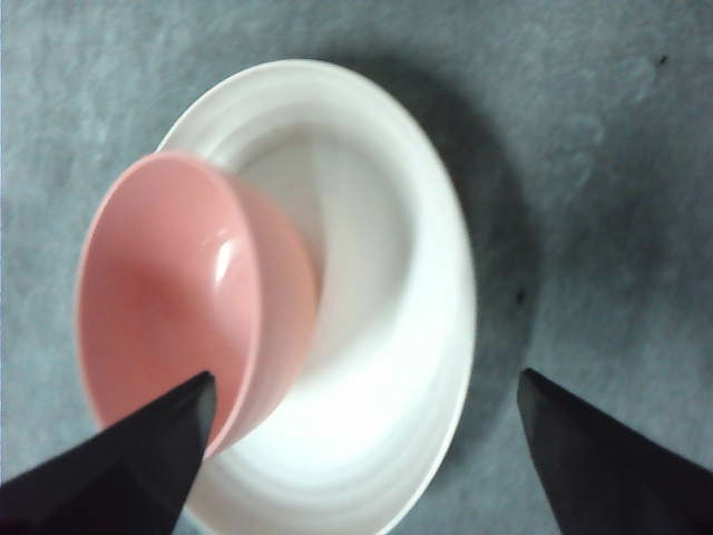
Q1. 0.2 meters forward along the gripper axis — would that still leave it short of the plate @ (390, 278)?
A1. no

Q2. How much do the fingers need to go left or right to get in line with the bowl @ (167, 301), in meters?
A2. 0.101 meters left

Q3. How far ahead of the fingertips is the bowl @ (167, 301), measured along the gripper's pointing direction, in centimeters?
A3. 12.7 centimeters

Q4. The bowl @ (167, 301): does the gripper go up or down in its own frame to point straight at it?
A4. down

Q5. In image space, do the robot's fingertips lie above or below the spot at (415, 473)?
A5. above

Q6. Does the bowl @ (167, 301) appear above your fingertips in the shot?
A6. yes

